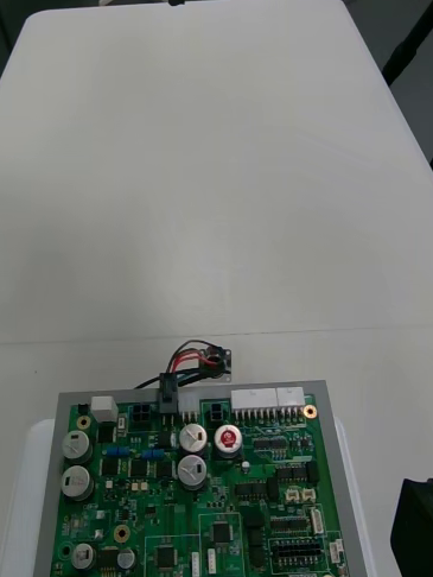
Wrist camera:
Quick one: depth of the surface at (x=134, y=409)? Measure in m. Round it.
~0.33 meters.

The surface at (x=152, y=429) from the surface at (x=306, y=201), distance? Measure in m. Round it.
~0.44 meters.

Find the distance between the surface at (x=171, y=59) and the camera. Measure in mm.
~884 millimeters.

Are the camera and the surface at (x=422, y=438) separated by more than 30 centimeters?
Yes.

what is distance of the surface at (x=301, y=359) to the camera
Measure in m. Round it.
~0.52 meters.

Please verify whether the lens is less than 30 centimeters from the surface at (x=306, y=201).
No.

